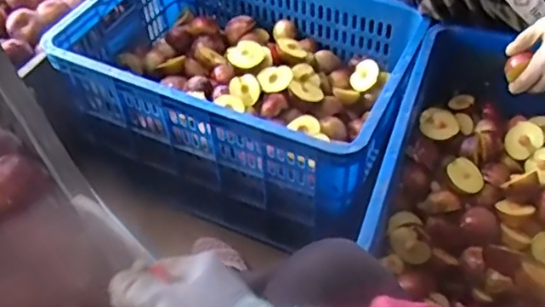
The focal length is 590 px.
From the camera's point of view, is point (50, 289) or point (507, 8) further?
point (507, 8)

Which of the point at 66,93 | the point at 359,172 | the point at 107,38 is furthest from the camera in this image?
the point at 107,38

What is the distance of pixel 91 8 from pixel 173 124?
0.830 feet

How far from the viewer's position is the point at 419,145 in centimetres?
91.5

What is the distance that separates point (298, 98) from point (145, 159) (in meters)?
0.280

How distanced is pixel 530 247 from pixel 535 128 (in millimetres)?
185

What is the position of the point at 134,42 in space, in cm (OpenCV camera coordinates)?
(-26.1, -21.2, 116.6)

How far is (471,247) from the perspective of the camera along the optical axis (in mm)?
844

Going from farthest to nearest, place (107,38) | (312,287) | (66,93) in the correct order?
(107,38)
(66,93)
(312,287)

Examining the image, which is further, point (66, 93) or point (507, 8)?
point (66, 93)

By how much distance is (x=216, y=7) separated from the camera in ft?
3.882

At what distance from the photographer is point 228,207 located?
1047 mm

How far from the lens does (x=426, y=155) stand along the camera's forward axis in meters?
0.912

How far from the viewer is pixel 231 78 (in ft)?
3.420

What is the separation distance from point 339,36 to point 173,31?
1.032ft

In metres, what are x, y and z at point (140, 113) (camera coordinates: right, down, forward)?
(-0.205, -0.062, 0.949)

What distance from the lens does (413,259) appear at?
2.755 feet

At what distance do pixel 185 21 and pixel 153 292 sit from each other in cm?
82.6

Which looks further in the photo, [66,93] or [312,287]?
[66,93]

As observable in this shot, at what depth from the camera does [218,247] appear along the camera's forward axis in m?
1.006

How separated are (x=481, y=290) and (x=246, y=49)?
0.554m

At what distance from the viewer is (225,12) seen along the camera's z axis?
46.59 inches

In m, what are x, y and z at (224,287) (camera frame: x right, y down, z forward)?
(-0.033, 0.093, 0.409)
